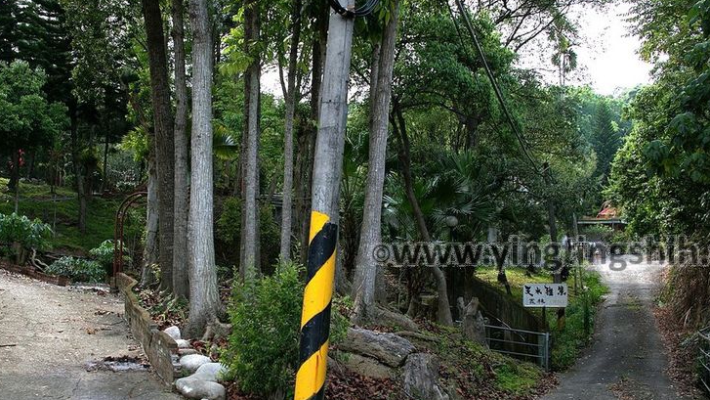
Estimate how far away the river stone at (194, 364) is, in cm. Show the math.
Edges: (179, 364), (211, 360)
True size: about 38.3 cm
Apparent size = sqrt((211 - 179)^2 + (364 - 360)^2) = 32 px
Focal length: about 710 px
Distance = focal length * true size / apparent size = 710 * 38.3 / 32 = 849.8 cm
